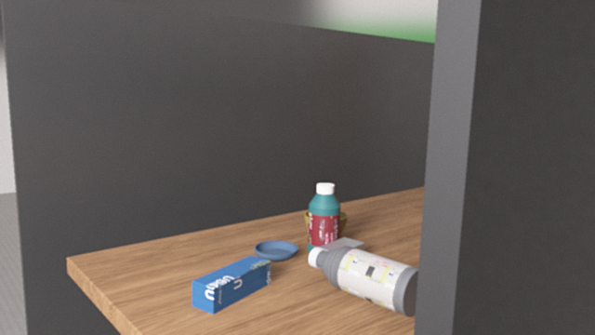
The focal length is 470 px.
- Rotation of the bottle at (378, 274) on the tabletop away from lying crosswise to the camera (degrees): 45
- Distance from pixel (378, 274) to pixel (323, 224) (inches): 8
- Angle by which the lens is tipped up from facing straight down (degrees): 80
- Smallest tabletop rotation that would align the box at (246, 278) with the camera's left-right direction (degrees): 56
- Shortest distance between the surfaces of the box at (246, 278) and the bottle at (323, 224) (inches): 6
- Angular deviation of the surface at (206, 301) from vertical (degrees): 0
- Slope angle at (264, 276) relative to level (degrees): 90
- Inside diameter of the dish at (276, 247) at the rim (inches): 3
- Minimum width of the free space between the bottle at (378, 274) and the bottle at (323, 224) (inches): 3
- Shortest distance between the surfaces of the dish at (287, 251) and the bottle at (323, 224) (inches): 1
